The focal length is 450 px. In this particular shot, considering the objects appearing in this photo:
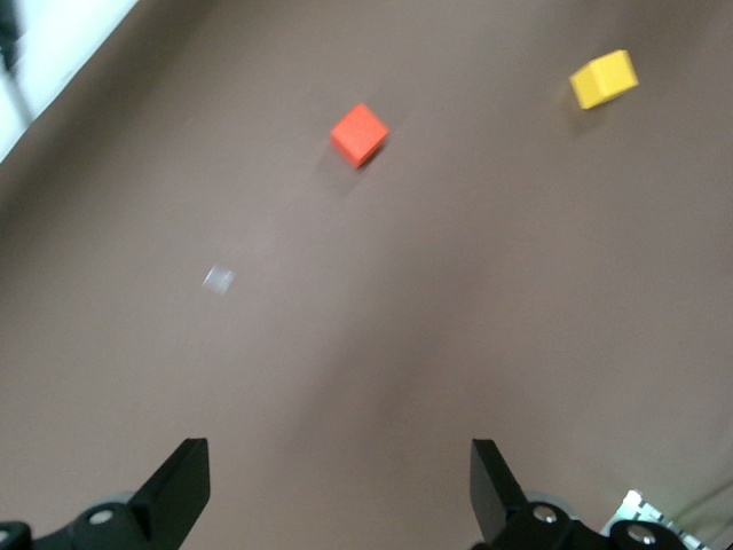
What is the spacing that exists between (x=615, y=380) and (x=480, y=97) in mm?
439

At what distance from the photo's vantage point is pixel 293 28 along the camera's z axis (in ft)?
1.845

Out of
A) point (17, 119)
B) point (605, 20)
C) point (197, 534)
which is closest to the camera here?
point (17, 119)

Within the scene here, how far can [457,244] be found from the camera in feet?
1.953

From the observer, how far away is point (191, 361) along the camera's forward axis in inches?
21.78

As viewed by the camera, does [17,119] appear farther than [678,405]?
No

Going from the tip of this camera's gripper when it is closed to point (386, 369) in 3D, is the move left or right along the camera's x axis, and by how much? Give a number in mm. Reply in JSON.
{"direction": "right", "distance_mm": 32}

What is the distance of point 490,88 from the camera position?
598 mm

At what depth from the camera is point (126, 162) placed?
1.768 ft

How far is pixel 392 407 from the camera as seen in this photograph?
0.587 metres

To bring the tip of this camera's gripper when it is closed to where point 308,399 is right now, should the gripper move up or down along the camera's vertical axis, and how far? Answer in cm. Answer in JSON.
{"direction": "down", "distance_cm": 9.2}

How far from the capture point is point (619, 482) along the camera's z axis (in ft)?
2.069

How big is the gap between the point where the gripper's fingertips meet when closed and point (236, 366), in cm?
42.9

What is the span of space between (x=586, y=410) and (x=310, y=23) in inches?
25.30

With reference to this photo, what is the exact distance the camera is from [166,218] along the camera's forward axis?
546 mm

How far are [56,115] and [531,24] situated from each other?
0.621m

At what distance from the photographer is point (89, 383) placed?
1.764 ft

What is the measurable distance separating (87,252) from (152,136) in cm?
16.2

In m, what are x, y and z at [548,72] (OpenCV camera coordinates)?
(0.245, -0.286, 0.608)

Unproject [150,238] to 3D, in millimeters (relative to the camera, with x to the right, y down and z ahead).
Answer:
(-270, -51, 544)

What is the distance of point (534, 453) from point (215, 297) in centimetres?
47.9

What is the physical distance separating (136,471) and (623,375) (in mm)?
665

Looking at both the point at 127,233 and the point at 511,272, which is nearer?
the point at 127,233

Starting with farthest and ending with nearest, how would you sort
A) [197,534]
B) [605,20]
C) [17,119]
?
1. [605,20]
2. [197,534]
3. [17,119]

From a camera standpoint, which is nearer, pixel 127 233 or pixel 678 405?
pixel 127 233

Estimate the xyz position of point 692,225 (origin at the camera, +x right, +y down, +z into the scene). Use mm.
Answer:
(469, -80, 640)

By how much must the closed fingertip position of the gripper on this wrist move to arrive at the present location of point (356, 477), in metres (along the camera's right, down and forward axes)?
(-0.007, 0.197, 0.418)
